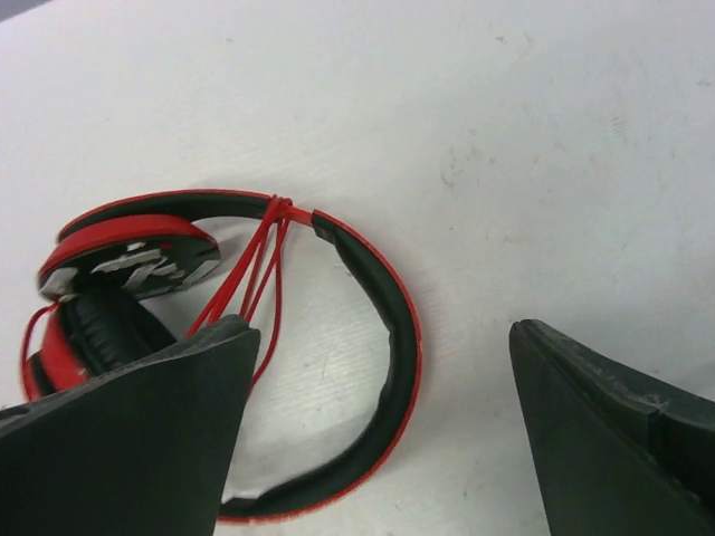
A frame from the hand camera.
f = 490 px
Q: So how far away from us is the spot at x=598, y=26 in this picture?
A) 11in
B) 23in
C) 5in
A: A
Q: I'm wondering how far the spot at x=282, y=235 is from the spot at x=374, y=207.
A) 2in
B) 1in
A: A
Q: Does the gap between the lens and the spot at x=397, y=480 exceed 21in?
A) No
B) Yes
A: A
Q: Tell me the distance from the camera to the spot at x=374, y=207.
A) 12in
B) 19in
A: A
